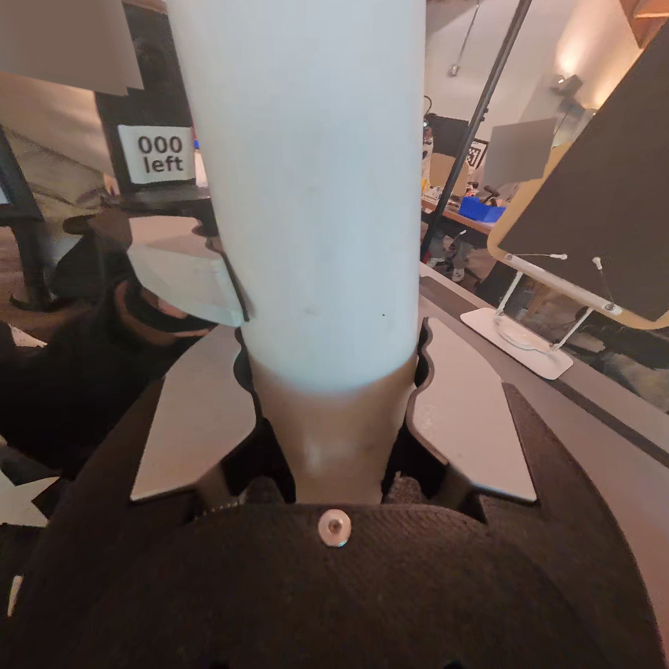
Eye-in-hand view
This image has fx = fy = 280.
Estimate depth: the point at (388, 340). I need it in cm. 8.9 centimetres
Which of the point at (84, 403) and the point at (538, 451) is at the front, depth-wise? the point at (538, 451)
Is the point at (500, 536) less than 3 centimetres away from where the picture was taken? no
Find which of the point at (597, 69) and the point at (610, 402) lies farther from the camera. the point at (597, 69)
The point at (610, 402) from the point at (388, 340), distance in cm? 69.8 centimetres
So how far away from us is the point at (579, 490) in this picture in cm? 6.0 centimetres
